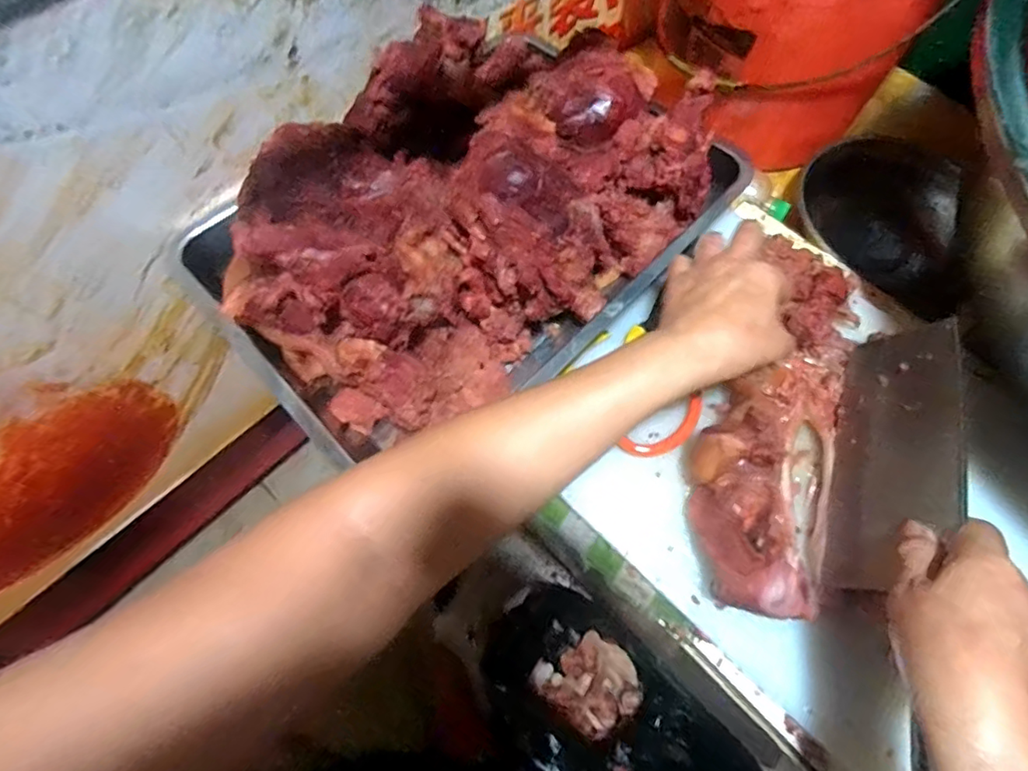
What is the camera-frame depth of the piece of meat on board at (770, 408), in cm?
42.0
